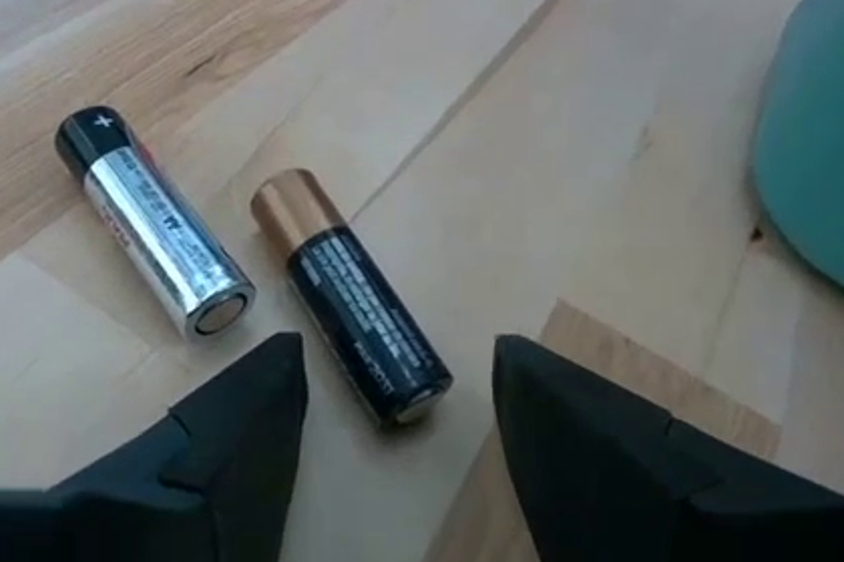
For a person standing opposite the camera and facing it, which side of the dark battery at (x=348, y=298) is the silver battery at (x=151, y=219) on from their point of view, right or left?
right
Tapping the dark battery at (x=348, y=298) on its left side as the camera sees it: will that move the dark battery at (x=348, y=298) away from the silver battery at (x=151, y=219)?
yes
